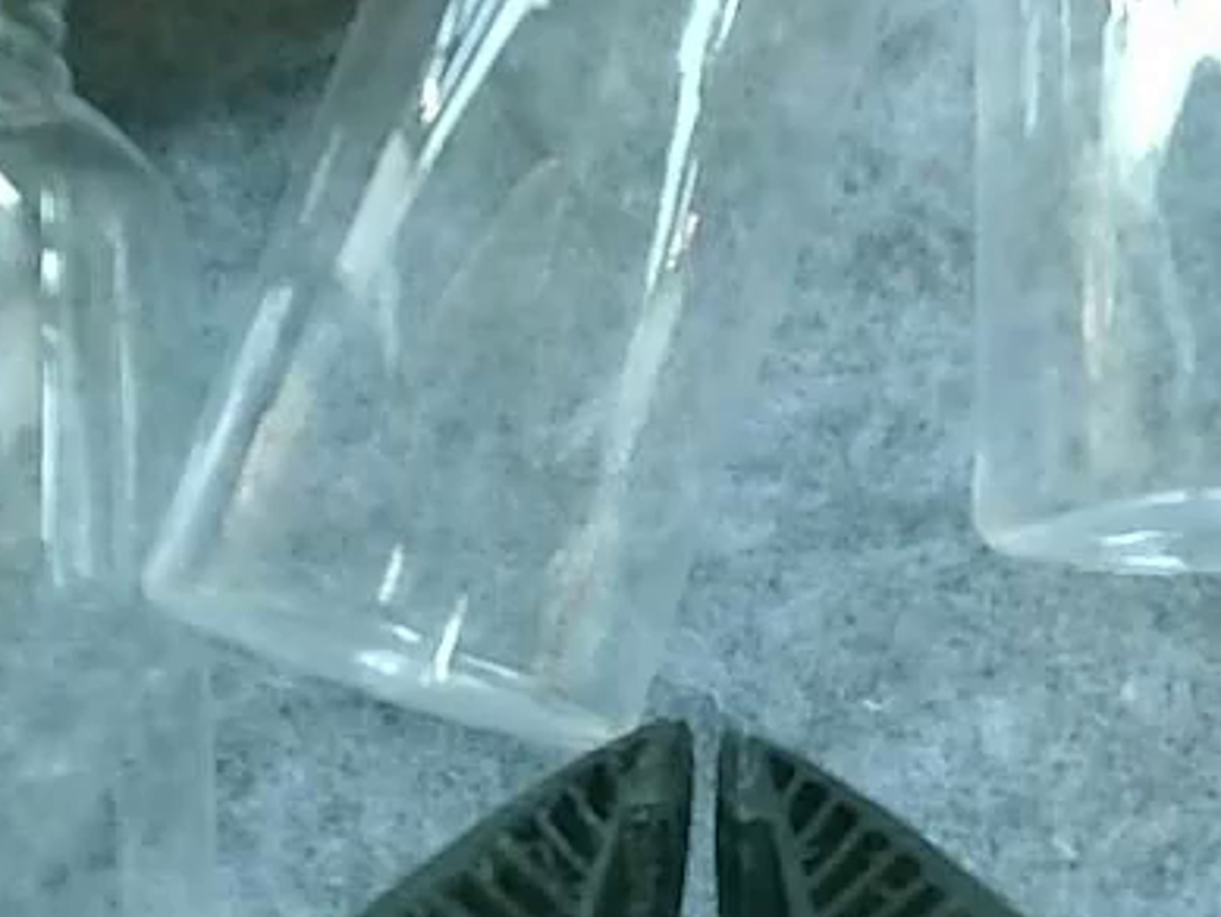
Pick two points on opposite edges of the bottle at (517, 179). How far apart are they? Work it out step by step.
Actual span ≈ 5.2 cm
Edges: (323, 106), (784, 281)
Apparent span = √((784 − 323)² + (281 − 106)²) = 493 px
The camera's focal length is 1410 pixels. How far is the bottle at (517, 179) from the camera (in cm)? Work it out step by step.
Depth = focal length × actual span ÷ apparent span = 1410 × 5.2 ÷ 493 = 14.9 cm
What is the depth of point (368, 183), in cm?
14.5
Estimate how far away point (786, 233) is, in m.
0.14
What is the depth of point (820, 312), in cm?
14.0
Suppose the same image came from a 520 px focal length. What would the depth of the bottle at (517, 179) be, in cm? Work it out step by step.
Depth = focal length × actual span ÷ apparent span = 520 × 5.2 ÷ 493 = 5.5 cm
